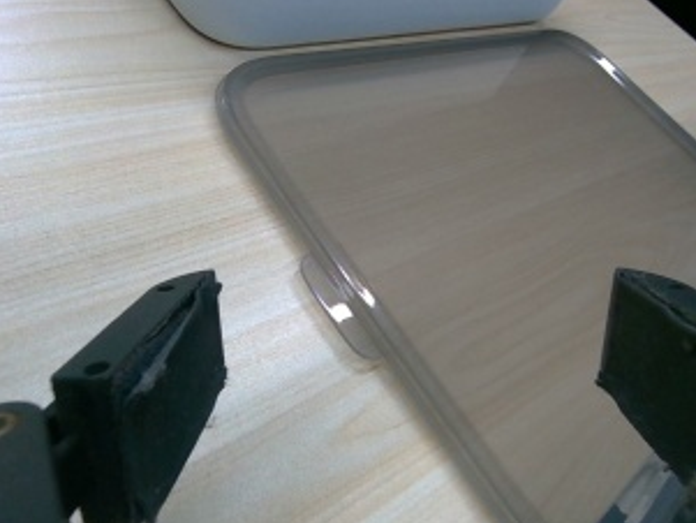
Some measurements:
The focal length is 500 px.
(1) please estimate depth for pixel (x=223, y=72)
In cm, please. Number only.
Solution: 22.4
(2) please estimate depth for pixel (x=308, y=158)
In cm, please. Number only.
Solution: 21.0
(3) please estimate depth for pixel (x=10, y=308)
In cm, please. Number only.
Solution: 14.0
(4) please estimate depth for pixel (x=156, y=325)
In cm, please. Number only.
Solution: 7.7
